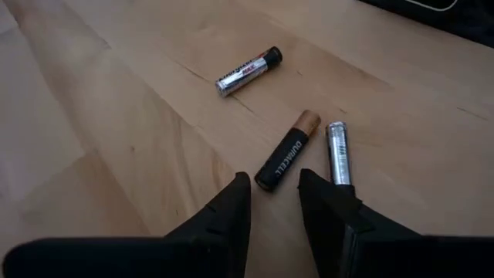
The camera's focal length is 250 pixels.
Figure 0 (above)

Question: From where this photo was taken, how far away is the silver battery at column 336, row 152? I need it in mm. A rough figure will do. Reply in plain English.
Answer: Along the camera's viewing axis, the silver battery at column 336, row 152 is 113 millimeters out.

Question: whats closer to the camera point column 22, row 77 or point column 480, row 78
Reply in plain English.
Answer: Of point column 22, row 77 and point column 480, row 78, the lower depth value goes to point column 480, row 78.

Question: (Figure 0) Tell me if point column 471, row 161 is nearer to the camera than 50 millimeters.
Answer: no

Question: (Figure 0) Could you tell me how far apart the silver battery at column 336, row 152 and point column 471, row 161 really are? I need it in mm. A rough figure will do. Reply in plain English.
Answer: The segment joining the silver battery at column 336, row 152 and point column 471, row 161 has a length of 57 millimeters.

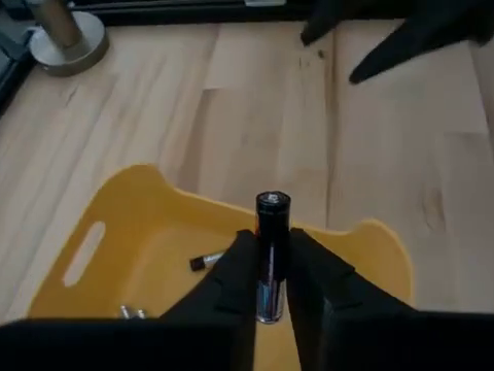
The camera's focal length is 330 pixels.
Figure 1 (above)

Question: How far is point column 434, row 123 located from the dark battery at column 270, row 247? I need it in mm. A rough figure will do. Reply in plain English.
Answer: From point column 434, row 123 to the dark battery at column 270, row 247 it is 283 millimeters.

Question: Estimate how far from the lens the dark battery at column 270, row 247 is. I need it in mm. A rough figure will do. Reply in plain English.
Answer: From the viewpoint of this photo, the dark battery at column 270, row 247 is 96 millimeters away.

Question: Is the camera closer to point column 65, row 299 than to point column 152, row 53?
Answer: yes

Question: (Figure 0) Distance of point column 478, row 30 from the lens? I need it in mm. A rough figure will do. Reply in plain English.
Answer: Point column 478, row 30 sits 141 millimeters from the camera.

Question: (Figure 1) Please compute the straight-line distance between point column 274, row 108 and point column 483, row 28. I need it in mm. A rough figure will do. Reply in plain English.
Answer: The actual distance between point column 274, row 108 and point column 483, row 28 is close to 191 millimeters.

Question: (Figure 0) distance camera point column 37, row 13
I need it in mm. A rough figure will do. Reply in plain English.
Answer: The camera sees point column 37, row 13 at a depth of 229 millimeters.

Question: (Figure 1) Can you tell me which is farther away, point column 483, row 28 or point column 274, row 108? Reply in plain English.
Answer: Out of point column 483, row 28 and point column 274, row 108, the one further from the camera is point column 274, row 108.

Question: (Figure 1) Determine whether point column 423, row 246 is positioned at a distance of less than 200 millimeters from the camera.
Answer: no

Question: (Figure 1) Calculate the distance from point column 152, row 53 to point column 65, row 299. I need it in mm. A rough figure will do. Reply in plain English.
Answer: The Euclidean distance from point column 152, row 53 to point column 65, row 299 measures 312 millimeters.

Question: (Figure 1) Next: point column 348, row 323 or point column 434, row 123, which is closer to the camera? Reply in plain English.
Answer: In the comparison between point column 348, row 323 and point column 434, row 123, the closer to the camera is point column 348, row 323.

